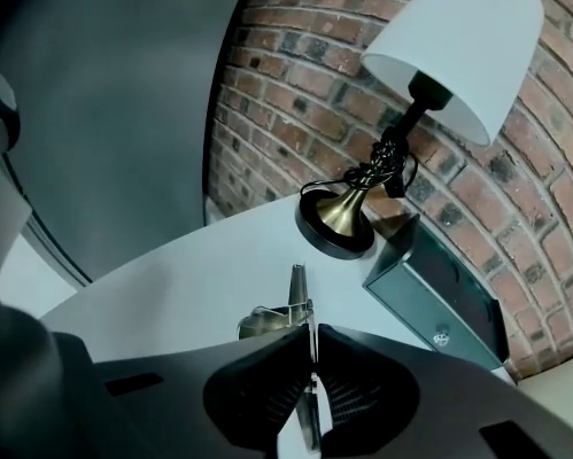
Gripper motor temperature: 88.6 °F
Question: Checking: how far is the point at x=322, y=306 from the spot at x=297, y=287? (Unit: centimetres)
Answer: 3.4

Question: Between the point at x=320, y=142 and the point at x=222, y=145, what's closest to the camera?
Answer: point at x=320, y=142

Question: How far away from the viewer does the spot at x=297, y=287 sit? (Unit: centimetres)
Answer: 17.8

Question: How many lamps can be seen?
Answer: There is one lamp.

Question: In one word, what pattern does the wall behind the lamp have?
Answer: Brick

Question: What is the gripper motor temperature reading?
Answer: 88.6 °F

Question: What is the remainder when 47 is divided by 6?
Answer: The remainder is 5.

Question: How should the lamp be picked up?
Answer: Hold it by its stem or base rather than the shade, and keep it upright.

